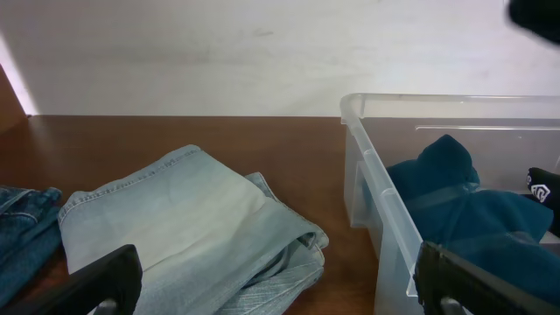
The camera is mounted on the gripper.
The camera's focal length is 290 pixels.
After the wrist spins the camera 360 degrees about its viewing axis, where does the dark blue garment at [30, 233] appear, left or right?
left
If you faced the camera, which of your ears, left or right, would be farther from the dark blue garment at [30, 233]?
left
